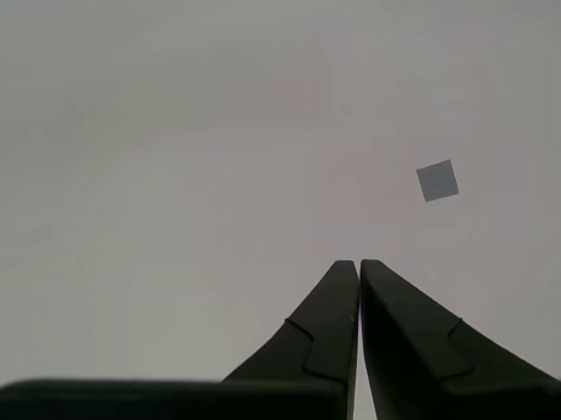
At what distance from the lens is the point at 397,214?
306 mm

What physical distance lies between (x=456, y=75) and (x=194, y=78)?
182 mm

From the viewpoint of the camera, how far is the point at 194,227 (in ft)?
1.11

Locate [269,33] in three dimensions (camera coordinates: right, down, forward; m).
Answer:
(-0.008, -0.125, 0.336)

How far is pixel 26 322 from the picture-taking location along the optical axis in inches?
14.35

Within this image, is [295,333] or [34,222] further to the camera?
[34,222]

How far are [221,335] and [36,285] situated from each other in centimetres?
15.1

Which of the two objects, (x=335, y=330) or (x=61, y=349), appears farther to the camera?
(x=61, y=349)

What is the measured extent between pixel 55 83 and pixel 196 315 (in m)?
0.21

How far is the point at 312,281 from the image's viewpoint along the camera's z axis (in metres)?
0.32

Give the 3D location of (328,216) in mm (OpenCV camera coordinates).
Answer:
(32, 4, 317)

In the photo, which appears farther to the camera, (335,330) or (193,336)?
(193,336)

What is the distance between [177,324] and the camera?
0.34 m

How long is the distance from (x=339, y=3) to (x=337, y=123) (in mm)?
86

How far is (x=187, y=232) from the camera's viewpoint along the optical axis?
13.37 inches

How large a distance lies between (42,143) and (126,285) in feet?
0.43

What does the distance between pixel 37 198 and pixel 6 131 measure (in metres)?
0.06

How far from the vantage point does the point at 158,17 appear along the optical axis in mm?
356

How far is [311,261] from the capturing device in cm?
31.7

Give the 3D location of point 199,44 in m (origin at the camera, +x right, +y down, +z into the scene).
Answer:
(-0.058, -0.121, 0.347)

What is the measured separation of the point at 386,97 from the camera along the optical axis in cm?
31.4
